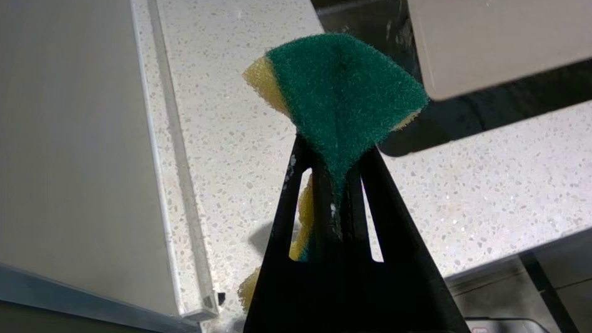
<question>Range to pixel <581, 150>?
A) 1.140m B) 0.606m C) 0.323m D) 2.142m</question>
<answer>C) 0.323m</answer>
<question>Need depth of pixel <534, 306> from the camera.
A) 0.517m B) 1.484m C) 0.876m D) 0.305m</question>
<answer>C) 0.876m</answer>
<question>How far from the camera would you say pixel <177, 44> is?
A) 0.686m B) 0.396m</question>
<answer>B) 0.396m</answer>
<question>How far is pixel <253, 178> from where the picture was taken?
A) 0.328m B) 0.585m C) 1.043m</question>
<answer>A) 0.328m</answer>
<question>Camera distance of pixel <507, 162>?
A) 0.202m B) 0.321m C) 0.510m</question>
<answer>B) 0.321m</answer>
